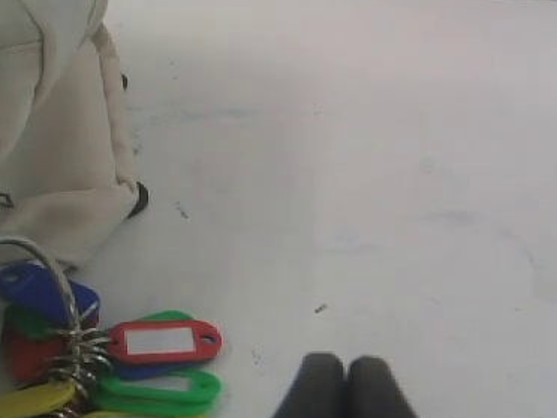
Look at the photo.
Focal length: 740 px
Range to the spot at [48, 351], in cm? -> approx. 30.4cm
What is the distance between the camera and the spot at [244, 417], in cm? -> approx. 29.9cm
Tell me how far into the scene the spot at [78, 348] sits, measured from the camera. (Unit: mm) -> approx. 305mm
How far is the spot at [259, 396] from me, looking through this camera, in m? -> approx. 0.308m
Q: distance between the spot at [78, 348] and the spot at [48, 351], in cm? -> approx. 1.1cm
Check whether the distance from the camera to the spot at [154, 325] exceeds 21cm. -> yes
